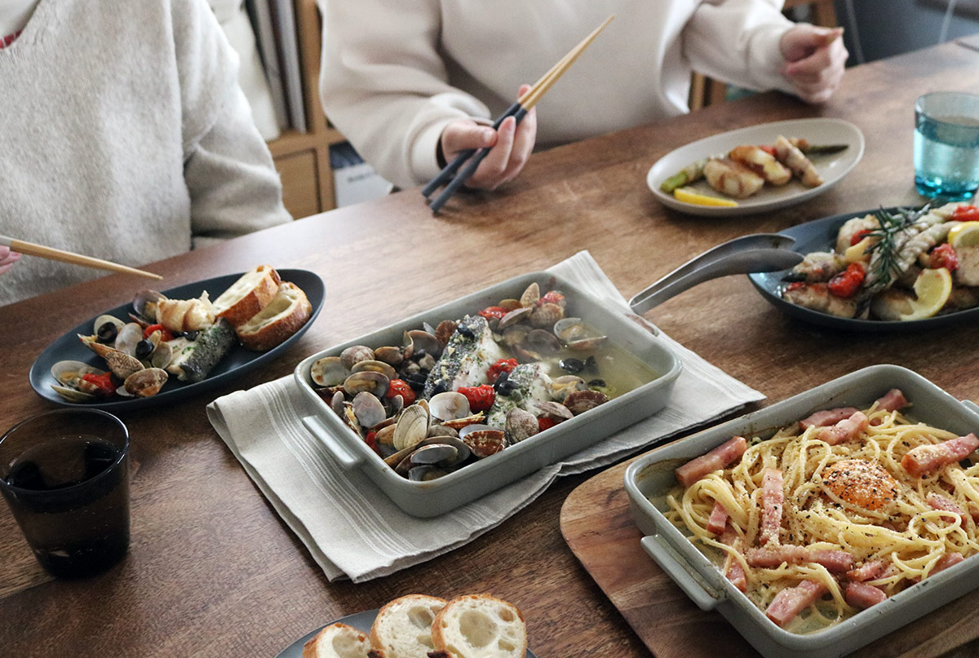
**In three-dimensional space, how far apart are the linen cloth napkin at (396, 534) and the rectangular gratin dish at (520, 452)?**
about 0.097 metres

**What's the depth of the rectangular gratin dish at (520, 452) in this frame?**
about 0.848 metres

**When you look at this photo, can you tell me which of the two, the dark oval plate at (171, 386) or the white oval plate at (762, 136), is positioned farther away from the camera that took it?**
the white oval plate

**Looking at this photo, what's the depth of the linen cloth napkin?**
about 0.839 metres

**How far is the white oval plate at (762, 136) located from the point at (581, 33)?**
about 0.262 metres

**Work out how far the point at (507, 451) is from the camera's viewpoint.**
about 0.840 metres

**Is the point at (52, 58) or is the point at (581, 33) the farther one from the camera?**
the point at (581, 33)

